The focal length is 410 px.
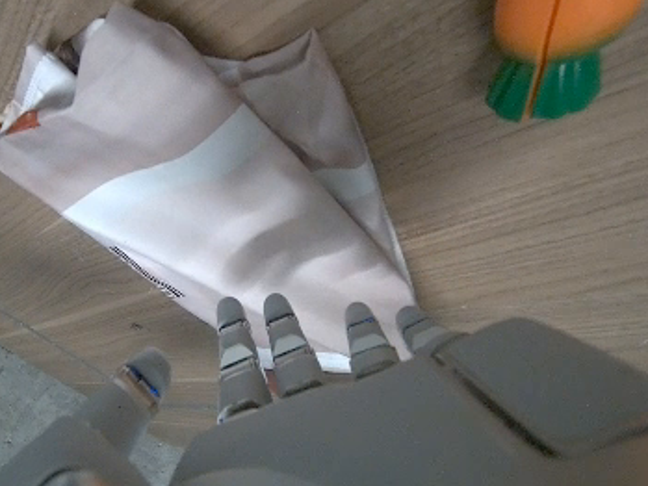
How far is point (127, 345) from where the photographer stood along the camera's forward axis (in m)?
0.523

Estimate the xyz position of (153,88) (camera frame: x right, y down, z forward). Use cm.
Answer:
(-7.6, -6.3, 17.8)

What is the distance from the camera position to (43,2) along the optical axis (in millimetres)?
197

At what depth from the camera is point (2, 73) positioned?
0.231 m

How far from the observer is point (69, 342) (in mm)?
571

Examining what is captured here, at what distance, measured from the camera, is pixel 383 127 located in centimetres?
21.9

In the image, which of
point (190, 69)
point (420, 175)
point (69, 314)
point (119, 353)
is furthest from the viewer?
point (119, 353)

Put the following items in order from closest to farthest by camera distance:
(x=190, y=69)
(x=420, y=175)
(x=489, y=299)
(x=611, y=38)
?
(x=611, y=38) < (x=190, y=69) < (x=420, y=175) < (x=489, y=299)

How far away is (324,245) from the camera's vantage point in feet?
0.740

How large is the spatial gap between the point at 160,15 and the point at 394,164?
0.443ft

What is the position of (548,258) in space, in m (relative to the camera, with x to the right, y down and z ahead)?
(0.122, 0.010, 0.262)

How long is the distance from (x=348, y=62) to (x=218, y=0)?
0.207 ft

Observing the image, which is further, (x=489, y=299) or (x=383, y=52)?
(x=489, y=299)

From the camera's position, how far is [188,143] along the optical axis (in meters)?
0.192

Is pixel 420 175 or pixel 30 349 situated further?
pixel 30 349

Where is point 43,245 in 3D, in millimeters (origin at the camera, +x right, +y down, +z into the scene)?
(-284, 1, 374)

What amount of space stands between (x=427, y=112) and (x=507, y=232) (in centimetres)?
8.5

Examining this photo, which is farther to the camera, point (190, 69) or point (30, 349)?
point (30, 349)

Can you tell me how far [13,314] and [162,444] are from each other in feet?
1.785

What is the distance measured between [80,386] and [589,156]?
0.859m

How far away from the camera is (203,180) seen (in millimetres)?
203

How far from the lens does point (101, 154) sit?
19.4 centimetres

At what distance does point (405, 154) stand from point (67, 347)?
0.605 metres
